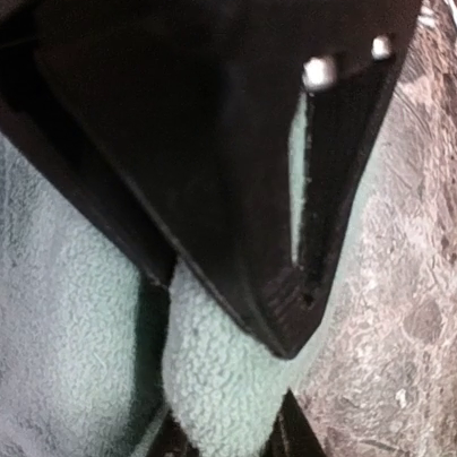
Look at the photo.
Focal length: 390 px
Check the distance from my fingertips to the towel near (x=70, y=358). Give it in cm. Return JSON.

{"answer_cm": 4.3}

